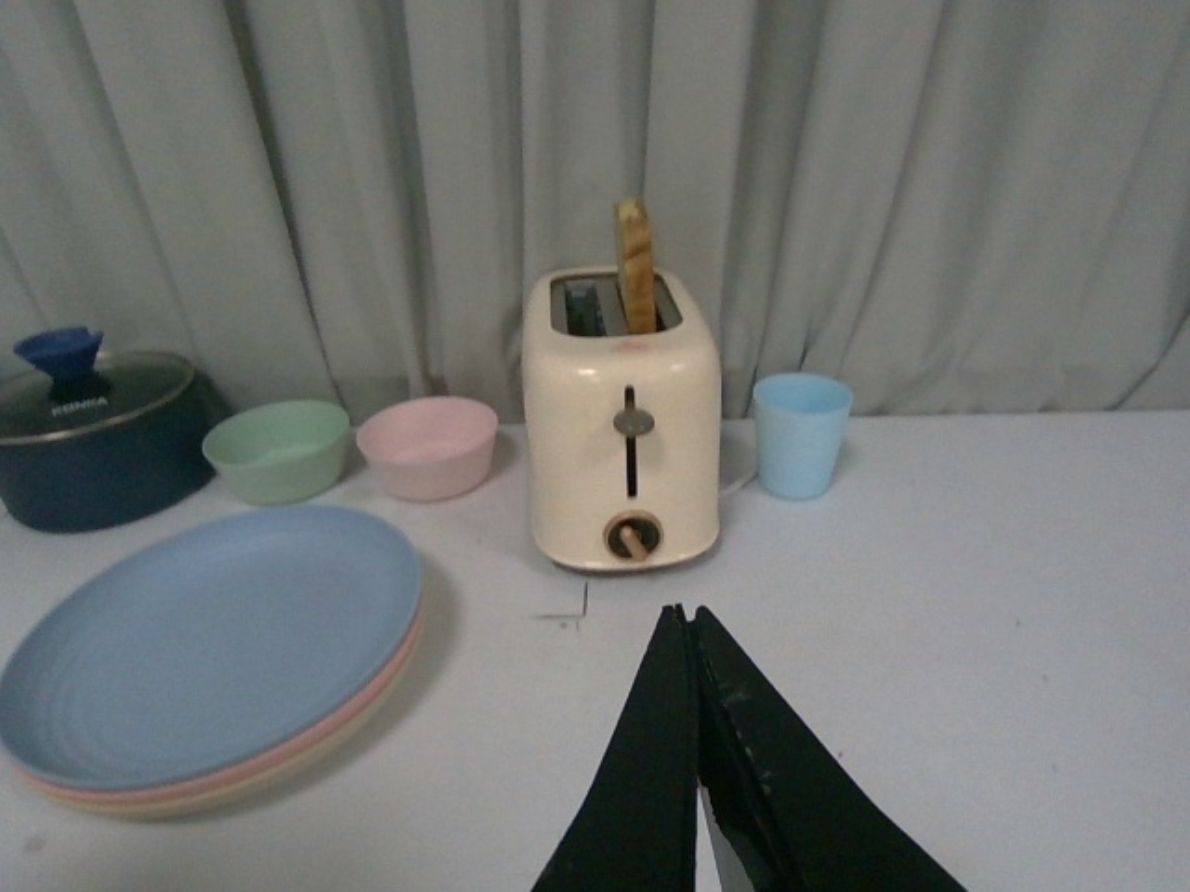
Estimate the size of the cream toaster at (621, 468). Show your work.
Real span ≈ 18.6 cm
Edges: (621, 305), (621, 569)
Span in the image = 569 - 305 = 264 px
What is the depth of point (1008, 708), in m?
0.409
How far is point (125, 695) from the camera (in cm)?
42.9
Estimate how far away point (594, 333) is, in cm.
50.1
